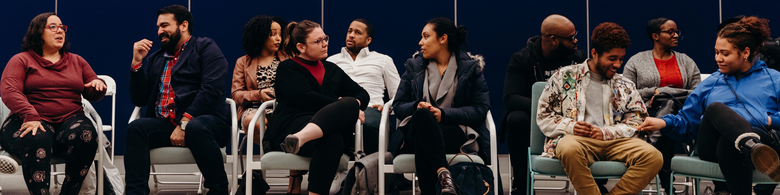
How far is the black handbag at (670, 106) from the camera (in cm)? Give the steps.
Endpoints: (648, 100), (686, 99)
Physical size ≈ 21.5 cm
Size in pixels = √((686 - 648)² + (100 - 99)²) = 38 px
Focal length ≈ 630 px
Distance = focal length × physical size / size in pixels = 630 × 21.5 / 38 = 356.4 cm
